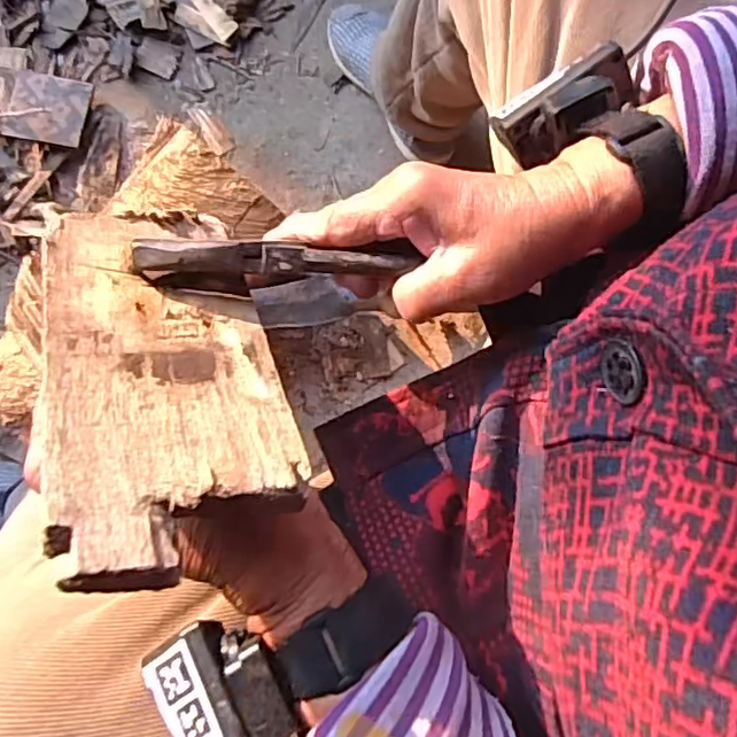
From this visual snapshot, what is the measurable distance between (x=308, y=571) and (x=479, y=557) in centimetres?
9.2

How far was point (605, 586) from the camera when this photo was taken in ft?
0.66

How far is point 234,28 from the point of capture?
818 mm

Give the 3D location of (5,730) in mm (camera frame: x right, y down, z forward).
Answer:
(-163, 160, 329)

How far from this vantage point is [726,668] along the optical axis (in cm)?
14.4

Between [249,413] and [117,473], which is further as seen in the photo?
[249,413]

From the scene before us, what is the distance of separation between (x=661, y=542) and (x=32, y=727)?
11.62 inches

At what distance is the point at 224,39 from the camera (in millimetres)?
827

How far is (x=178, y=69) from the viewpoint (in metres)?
0.83

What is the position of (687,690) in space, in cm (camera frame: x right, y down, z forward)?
(6.7, 6.6, 15.1)

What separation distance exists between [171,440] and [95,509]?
1.40 inches

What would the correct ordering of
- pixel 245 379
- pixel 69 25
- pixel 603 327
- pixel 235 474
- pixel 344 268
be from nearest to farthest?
pixel 603 327
pixel 235 474
pixel 245 379
pixel 344 268
pixel 69 25

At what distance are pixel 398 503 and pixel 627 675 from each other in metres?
0.19

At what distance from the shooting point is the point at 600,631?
0.654ft

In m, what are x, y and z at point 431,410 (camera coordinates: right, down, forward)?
(0.033, 0.020, 0.367)

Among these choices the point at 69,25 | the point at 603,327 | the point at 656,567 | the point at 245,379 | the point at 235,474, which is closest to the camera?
the point at 656,567

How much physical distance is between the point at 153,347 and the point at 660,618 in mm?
199

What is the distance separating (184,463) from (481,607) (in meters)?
0.17

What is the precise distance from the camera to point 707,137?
0.904ft

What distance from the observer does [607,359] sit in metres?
0.22

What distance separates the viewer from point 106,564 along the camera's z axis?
206 mm

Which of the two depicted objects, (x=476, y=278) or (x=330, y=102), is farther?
(x=330, y=102)
